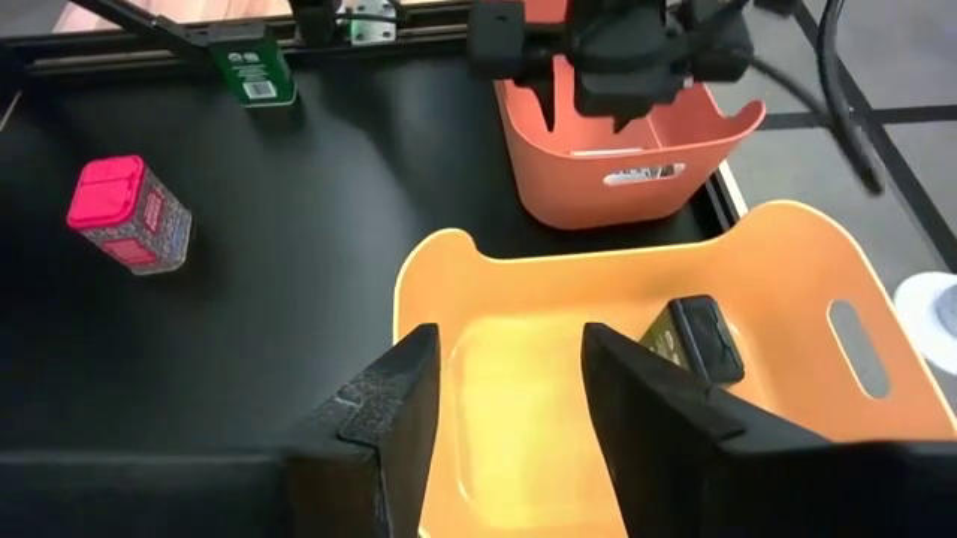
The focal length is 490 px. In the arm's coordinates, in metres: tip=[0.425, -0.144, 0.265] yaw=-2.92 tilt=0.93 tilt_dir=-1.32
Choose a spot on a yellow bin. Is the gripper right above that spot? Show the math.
Yellow bin: pixel (519, 484)
Spot straight below the gripper: (505, 500)
Offset right in the image ≈ 0.009 m
Offset up in the image ≈ 0.010 m
Image right, in the arm's axes = (cos(yaw), sin(yaw)) = (cos(-2.92), sin(-2.92)) = (-0.976, -0.220)
Image up, in the arm's axes = (-sin(yaw), cos(yaw)) = (0.220, -0.976)
Move = offset right × image right + offset up × image up = 0.009 × (-0.976, -0.220) + 0.010 × (0.220, -0.976) = (-0.007, -0.012) m
Target = tip + move = (0.425, -0.144) + (-0.007, -0.012) = (0.418, -0.156) m
Distance to move = √((-0.007)² + (-0.012)²) = 0.014 m
Lined up (within 0.02 m)? 0.014 < 0.02, so yes
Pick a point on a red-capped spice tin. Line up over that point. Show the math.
Red-capped spice tin: pixel (127, 214)
Spot straight below the gripper: (505, 500)
Offset right in the image ≈ -0.284 m
Offset up in the image ≈ 0.187 m
Image right, in the arm's axes = (cos(yaw), sin(yaw)) = (cos(-2.92), sin(-2.92)) = (-0.976, -0.220)
Image up, in the arm's axes = (-sin(yaw), cos(yaw)) = (0.220, -0.976)
Move = offset right × image right + offset up × image up = -0.284 × (-0.976, -0.220) + 0.187 × (0.220, -0.976) = (0.318, -0.120) m
Target = tip + move = (0.425, -0.144) + (0.318, -0.120) = (0.743, -0.264) m
Distance to move = √(0.318² + (-0.120)²) = 0.340 m
Lined up before the move (within 0.02 m)? 0.340 ≥ 0.02, so no
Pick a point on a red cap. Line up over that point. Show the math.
Red cap: pixel (111, 177)
Spot straight below the gripper: (505, 500)
Offset right in the image ≈ -0.306 m
Offset up in the image ≈ 0.220 m
Image right, in the arm's axes = (cos(yaw), sin(yaw)) = (cos(-2.92), sin(-2.92)) = (-0.976, -0.220)
Image up, in the arm's axes = (-sin(yaw), cos(yaw)) = (0.220, -0.976)
Move = offset right × image right + offset up × image up = -0.306 × (-0.976, -0.220) + 0.220 × (0.220, -0.976) = (0.347, -0.147) m
Target = tip + move = (0.425, -0.144) + (0.347, -0.147) = (0.772, -0.291) m
Distance to move = √(0.347² + (-0.147)²) = 0.377 m
Lined up before the move (within 0.02 m)? 0.377 ≥ 0.02, so no
